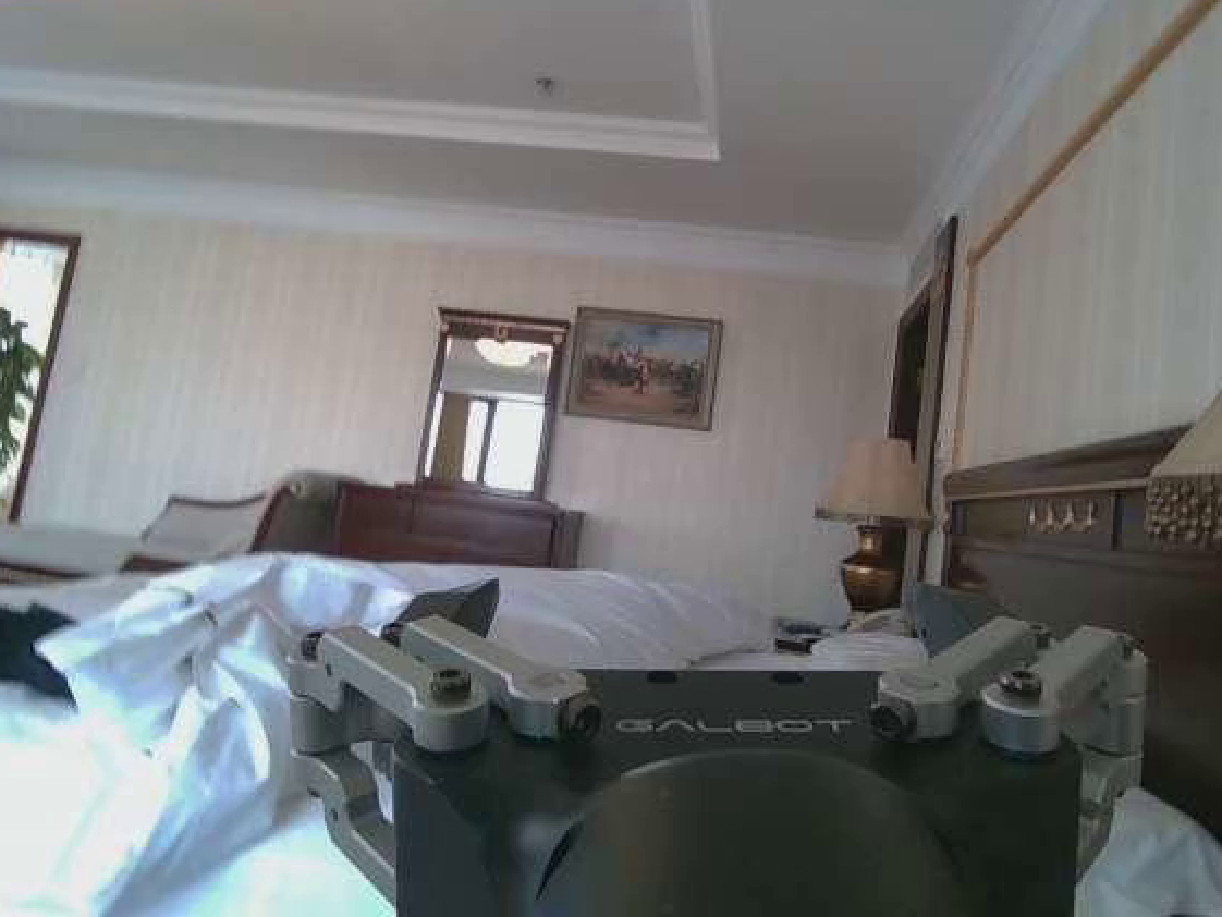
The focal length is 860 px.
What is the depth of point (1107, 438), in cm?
160.6
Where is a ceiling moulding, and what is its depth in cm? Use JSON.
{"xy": [31, 186], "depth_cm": 488.1}
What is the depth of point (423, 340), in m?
4.58
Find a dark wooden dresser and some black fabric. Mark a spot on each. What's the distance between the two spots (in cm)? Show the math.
Dark wooden dresser: pixel (404, 523), depth: about 402.2 cm
Black fabric: pixel (11, 643), depth: about 116.8 cm
Difference across the image: about 40.8 cm
Depth difference = 402.2 - 116.8 = 285.4 cm
Distance = sqrt(difference across the image^2 + depth difference^2) = sqrt(40.8^2 + 285.4^2) = 288.3 cm
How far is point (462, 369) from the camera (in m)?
4.52
